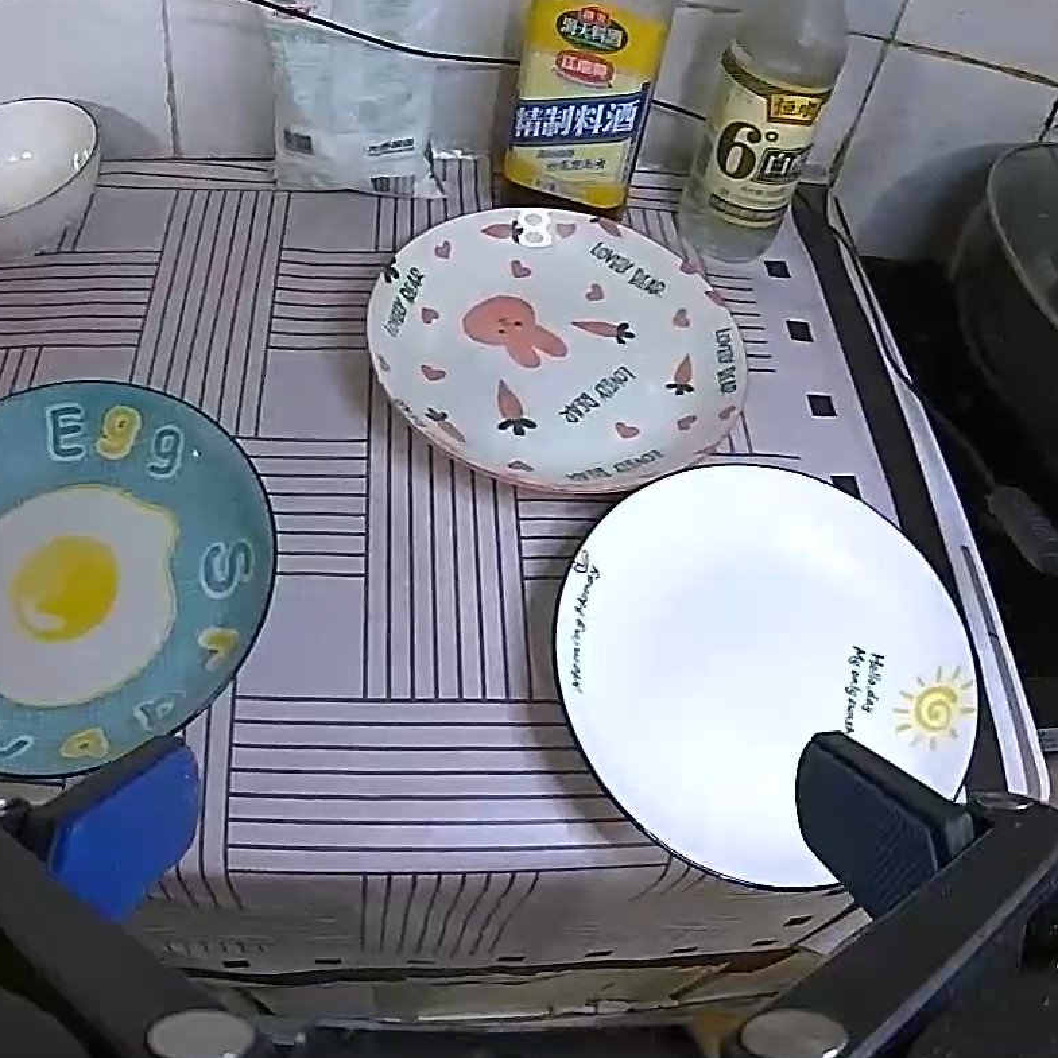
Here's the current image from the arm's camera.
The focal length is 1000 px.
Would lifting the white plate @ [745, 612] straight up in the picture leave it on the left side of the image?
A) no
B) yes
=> A
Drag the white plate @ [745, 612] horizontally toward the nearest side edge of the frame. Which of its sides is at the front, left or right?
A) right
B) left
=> A
